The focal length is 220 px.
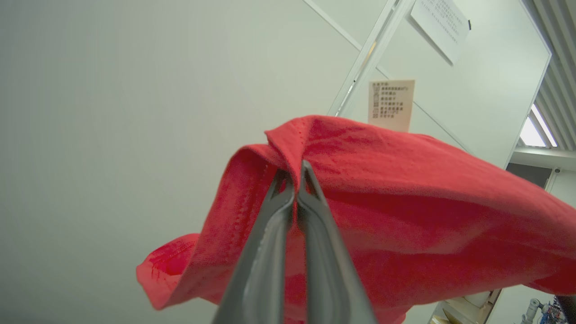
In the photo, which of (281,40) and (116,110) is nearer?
(116,110)

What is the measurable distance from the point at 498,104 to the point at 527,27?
368 mm

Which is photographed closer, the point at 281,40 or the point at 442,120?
the point at 281,40

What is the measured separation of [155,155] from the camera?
0.413 meters

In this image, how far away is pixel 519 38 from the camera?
34.06 inches

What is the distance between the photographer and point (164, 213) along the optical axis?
1.452 feet

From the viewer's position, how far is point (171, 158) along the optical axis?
0.430 m

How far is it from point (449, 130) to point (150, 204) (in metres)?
0.968

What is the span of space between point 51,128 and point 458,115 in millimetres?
1130

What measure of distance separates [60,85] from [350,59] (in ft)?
2.114

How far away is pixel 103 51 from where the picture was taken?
414mm

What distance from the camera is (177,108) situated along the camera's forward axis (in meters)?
0.464

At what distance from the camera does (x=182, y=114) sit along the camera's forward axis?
465 mm

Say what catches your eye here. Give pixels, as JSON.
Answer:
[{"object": "garment", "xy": [405, 202]}]

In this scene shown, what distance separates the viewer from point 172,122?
1.468 ft

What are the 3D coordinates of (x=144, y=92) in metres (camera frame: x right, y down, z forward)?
(-0.294, -0.131, 0.440)

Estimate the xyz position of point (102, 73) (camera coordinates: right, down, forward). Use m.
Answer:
(-0.351, -0.157, 0.401)

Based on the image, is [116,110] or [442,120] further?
[442,120]
